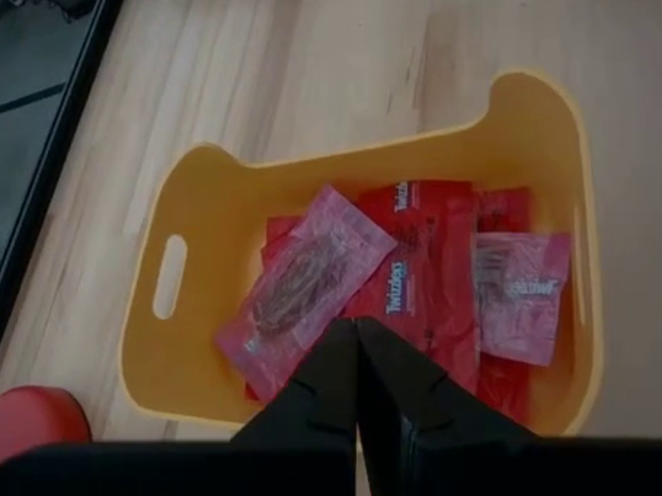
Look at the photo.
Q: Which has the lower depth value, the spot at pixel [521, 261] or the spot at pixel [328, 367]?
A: spot at pixel [328, 367]
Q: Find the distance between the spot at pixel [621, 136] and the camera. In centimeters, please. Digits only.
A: 23.2
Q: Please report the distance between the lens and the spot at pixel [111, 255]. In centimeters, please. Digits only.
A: 39.1
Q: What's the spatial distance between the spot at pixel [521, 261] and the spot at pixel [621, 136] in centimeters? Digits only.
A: 8.7
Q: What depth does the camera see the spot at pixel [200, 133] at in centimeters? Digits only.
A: 39.0
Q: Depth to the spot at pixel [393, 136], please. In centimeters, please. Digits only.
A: 29.5
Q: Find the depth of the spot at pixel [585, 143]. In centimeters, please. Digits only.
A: 15.9
